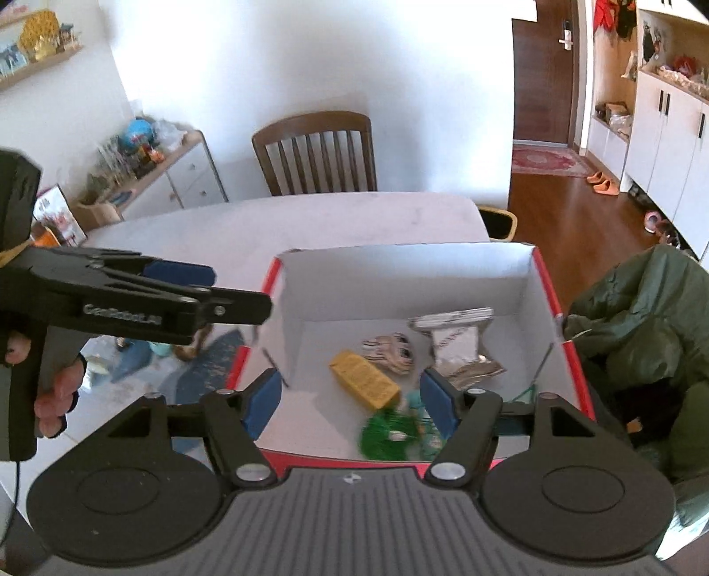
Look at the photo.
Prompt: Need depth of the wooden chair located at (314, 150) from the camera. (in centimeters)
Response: 118.2 cm

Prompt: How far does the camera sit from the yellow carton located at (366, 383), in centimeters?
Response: 31.7 cm

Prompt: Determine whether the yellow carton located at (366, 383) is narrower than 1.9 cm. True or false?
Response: false

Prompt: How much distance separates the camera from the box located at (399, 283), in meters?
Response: 0.364 m

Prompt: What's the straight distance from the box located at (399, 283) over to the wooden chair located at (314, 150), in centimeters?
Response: 100.2 cm

